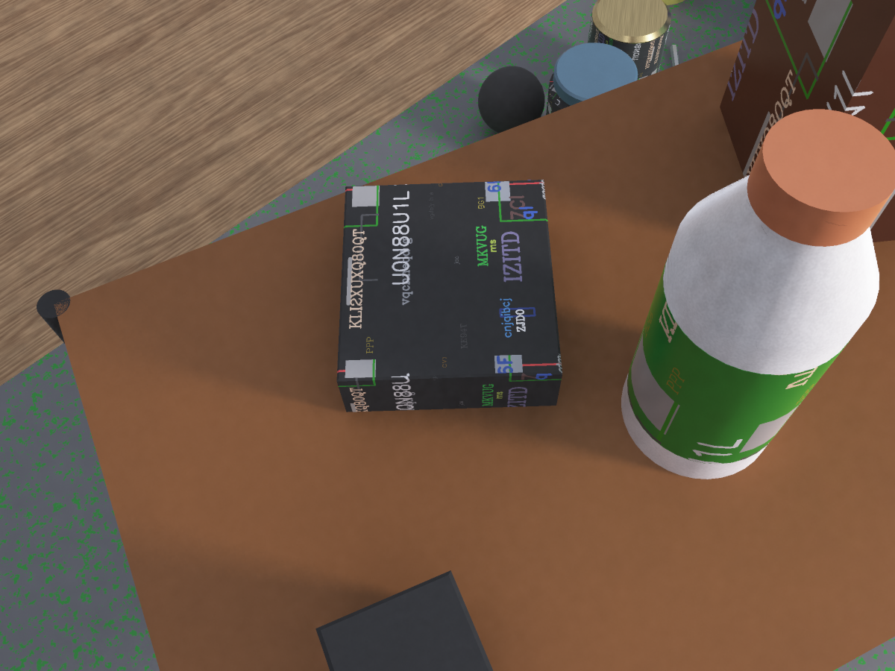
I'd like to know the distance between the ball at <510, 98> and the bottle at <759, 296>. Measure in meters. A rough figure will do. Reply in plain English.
They're about 0.66 meters apart.
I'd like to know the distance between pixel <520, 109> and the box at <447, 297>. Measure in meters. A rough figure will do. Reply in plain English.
They're about 0.57 meters apart.
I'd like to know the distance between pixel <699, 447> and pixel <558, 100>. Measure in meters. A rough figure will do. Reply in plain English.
They're about 0.54 meters apart.
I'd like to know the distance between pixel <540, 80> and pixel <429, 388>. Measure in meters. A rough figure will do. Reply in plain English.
They're about 0.70 meters apart.
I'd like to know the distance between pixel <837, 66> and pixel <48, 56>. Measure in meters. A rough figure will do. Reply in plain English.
They're about 2.07 meters apart.
